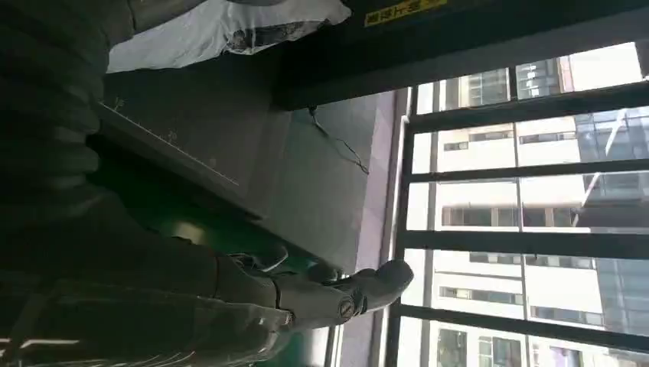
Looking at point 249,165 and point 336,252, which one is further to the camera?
point 336,252

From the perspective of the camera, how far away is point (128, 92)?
249 millimetres

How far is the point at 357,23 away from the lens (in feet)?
1.222

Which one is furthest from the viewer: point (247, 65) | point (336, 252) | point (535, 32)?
point (336, 252)

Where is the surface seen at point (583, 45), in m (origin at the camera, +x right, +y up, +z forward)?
(0.208, 0.113, 0.264)

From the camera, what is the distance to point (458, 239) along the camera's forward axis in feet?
6.976

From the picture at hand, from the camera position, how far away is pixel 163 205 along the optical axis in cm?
33.2

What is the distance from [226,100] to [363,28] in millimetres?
170

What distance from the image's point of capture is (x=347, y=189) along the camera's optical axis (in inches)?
25.15

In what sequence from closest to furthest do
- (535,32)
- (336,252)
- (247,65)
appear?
(535,32), (247,65), (336,252)

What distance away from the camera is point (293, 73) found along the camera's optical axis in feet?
1.303

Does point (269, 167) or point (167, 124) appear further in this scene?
point (269, 167)

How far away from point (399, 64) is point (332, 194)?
0.301 meters

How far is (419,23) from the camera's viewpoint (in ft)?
1.073

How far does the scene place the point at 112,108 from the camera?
0.786 ft

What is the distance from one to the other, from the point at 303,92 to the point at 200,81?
0.120 m

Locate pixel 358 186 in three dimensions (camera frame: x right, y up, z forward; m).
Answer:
(0.069, -0.001, 0.681)

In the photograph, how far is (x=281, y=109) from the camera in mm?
417

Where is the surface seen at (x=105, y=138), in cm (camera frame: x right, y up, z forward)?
(-16.3, 3.6, 24.3)

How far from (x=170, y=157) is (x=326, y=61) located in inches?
7.91

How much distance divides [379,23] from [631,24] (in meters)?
0.208

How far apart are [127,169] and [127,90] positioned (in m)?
0.075
